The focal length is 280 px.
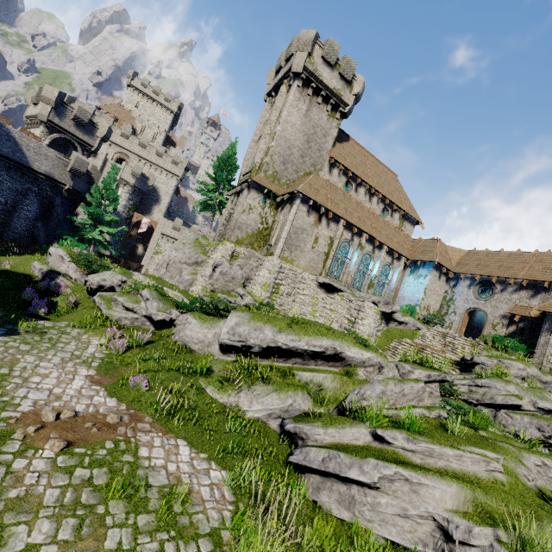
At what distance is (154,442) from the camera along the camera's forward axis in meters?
6.88

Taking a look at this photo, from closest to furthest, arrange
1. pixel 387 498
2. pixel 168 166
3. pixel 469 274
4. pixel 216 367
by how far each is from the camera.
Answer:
pixel 387 498, pixel 216 367, pixel 469 274, pixel 168 166

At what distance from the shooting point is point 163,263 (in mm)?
28828

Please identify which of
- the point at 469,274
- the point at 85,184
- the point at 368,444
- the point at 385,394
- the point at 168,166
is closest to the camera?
the point at 368,444

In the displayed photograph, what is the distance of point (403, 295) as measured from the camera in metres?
28.7

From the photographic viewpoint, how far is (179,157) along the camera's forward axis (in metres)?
53.2

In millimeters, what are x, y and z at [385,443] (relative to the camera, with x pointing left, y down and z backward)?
(-2848, 4345, -7148)

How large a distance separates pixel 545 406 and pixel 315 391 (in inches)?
461

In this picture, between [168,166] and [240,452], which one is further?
[168,166]

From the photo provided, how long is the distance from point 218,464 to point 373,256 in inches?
948

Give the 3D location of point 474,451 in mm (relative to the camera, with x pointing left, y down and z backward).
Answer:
(-4851, 4283, -6734)

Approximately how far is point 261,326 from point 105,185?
2539 centimetres

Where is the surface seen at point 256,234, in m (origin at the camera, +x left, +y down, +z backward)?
(1.73, -3.73, -24.61)

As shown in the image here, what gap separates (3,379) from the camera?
7.09 m

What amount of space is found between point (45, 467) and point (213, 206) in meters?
31.7

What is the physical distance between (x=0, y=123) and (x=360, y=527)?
120 ft

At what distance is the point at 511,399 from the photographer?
13352mm

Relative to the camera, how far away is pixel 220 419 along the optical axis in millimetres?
8984

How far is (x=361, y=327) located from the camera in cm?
2028

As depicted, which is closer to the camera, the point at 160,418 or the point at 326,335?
the point at 160,418

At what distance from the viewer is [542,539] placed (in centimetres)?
477

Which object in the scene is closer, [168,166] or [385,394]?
[385,394]

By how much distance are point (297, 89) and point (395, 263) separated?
1922cm
